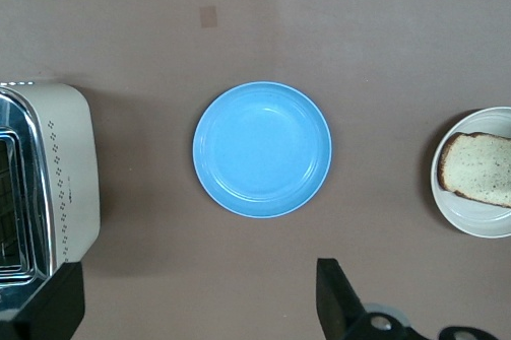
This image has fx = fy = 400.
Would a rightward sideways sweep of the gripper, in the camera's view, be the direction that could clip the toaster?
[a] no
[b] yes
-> a
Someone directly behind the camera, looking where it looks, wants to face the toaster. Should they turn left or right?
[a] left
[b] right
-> a
